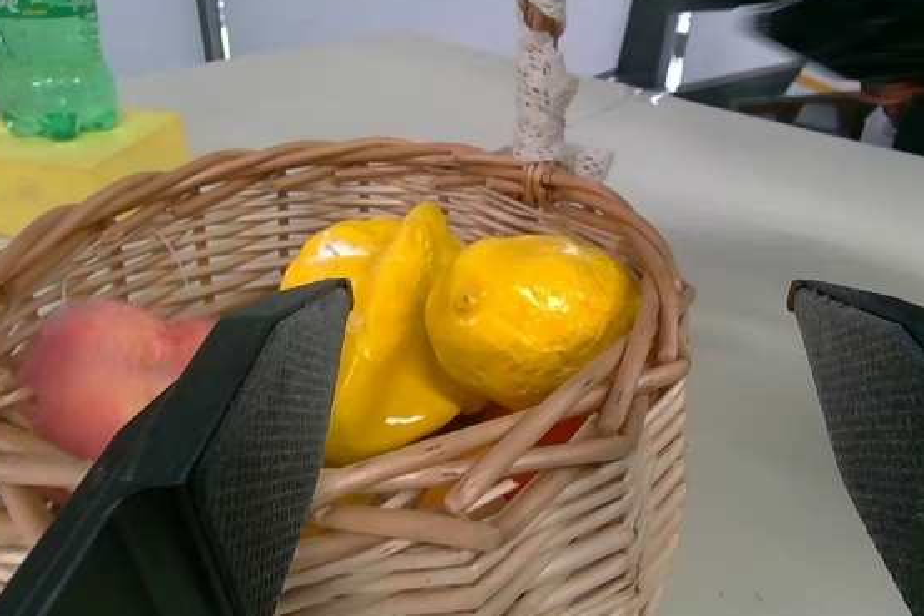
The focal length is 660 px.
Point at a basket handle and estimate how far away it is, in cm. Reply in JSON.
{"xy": [548, 87], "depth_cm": 23.6}
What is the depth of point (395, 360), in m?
0.187
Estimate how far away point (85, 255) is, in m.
0.221
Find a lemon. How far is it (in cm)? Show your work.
Position in the image: (525, 308)
Edge pixels: (446, 370), (596, 249)
Span in the image = √((596 − 446)² + (370 − 249)²) = 193 px
Real span ≈ 5.4 cm
Distance from the camera = focal length × real span / span in the image = 660 × 5.4 / 193 = 18.5 cm
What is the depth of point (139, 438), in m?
0.062
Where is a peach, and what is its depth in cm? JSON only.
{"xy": [100, 358], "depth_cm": 17.2}
